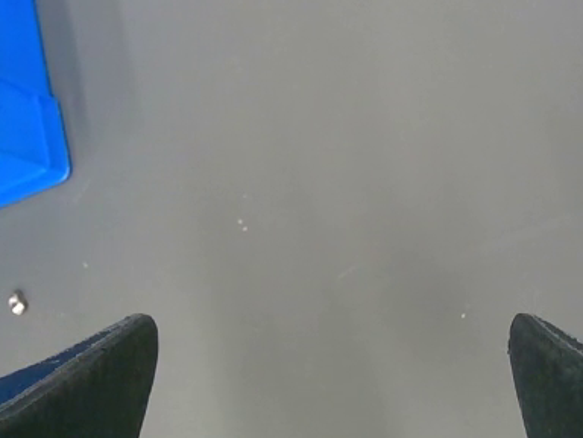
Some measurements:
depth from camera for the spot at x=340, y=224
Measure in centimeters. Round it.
The spot at x=340, y=224 sits about 32 centimeters away.
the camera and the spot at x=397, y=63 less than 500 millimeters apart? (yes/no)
Yes
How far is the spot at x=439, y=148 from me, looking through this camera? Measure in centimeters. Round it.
About 31 centimeters.
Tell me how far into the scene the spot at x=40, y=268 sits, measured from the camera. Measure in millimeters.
394 millimeters.
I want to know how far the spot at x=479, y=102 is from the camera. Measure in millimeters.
305 millimeters, roughly.
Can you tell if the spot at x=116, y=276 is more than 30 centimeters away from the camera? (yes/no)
Yes
